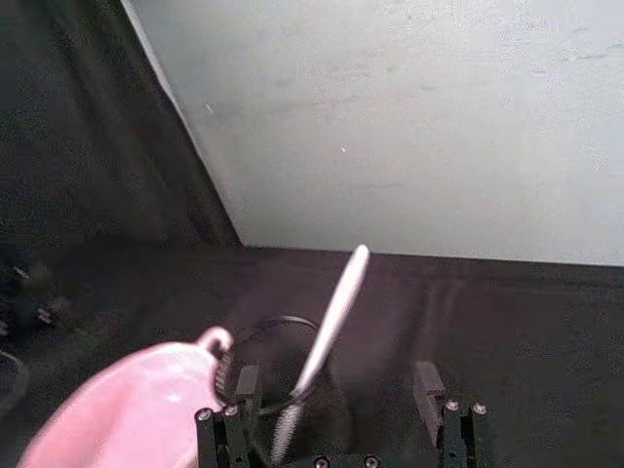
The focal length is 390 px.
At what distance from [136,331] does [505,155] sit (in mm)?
672

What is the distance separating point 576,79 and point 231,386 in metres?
0.627

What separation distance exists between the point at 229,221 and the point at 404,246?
1.659 ft

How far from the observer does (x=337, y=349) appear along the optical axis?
1.362 ft

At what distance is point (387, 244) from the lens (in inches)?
36.63

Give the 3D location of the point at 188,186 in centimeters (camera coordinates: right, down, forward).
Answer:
(-32.4, -12.6, 101.0)

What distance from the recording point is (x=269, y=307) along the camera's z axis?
0.526 meters

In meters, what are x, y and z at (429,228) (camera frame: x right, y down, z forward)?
(0.260, -0.013, 0.846)

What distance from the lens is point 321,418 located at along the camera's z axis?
284 mm

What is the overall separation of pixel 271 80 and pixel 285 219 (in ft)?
1.237

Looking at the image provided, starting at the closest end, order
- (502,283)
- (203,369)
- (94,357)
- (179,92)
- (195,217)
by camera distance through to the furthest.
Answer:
(203,369) < (502,283) < (94,357) < (179,92) < (195,217)

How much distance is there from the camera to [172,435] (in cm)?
35.8

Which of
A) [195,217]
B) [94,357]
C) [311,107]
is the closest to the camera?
[94,357]

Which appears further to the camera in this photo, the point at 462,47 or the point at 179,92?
the point at 179,92

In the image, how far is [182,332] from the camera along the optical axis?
1.770 ft

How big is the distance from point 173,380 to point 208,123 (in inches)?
27.97

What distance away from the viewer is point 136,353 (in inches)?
21.12

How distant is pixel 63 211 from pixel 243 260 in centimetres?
49.8

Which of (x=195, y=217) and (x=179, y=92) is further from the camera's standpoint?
(x=195, y=217)

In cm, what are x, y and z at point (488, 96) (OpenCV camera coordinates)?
(29.1, -22.7, 62.5)

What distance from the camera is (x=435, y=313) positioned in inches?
16.06

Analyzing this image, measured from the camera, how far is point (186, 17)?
781 millimetres

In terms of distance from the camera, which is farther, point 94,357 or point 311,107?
point 311,107
